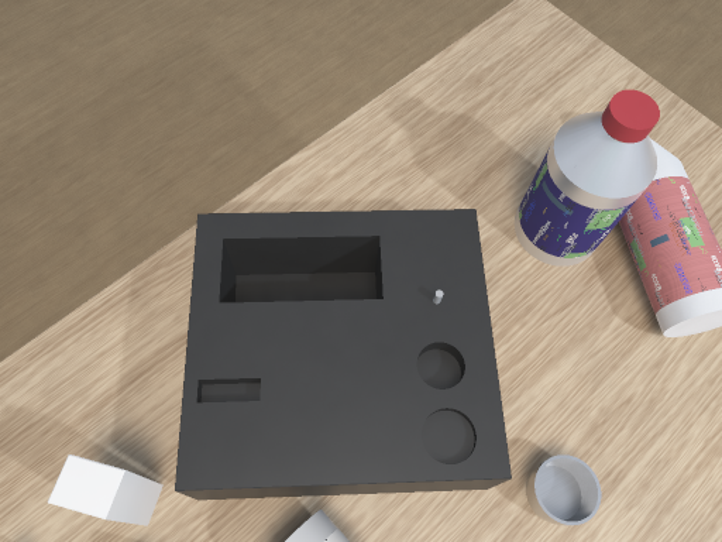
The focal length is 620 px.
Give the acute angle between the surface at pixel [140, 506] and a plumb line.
approx. 0 deg
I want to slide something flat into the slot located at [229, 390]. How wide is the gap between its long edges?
approx. 1.4 cm
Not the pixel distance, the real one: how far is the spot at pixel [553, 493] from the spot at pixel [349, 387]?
approx. 16.1 cm
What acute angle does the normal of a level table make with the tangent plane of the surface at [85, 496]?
approx. 90 deg
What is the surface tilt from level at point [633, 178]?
approx. 54 deg
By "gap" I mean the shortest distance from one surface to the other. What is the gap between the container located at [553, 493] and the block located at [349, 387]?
approx. 2.4 cm
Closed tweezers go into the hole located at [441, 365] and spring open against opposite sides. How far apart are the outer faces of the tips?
approx. 3.0 cm
